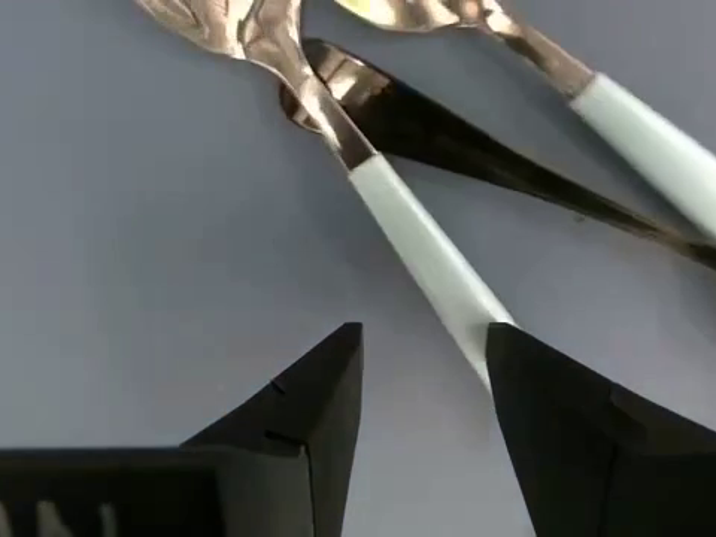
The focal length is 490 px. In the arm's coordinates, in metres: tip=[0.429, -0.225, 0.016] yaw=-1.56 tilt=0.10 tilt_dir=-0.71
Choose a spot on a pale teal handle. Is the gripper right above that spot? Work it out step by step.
Pale teal handle: pixel (424, 255)
Going straight down, the gripper lands at: (427, 316)
Offset right in the picture ≈ -0.003 m
Offset up in the picture ≈ 0.020 m
Picture right, in the arm's axes = (cos(yaw), sin(yaw)) = (cos(-1.56), sin(-1.56)) = (0.011, -1.000)
Picture up, in the arm's axes = (-sin(yaw), cos(yaw)) = (1.000, 0.011)
Move = offset right × picture right + offset up × picture up = -0.003 × (0.011, -1.000) + 0.020 × (1.000, 0.011) = (0.020, 0.003) m
New position = tip + move = (0.429, -0.225) + (0.020, 0.003) = (0.449, -0.222) m
Distance to move = √(0.020² + 0.003²) = 0.02022 m
Lined up (within 0.02 m)? 0.02022 ≥ 0.02, so no
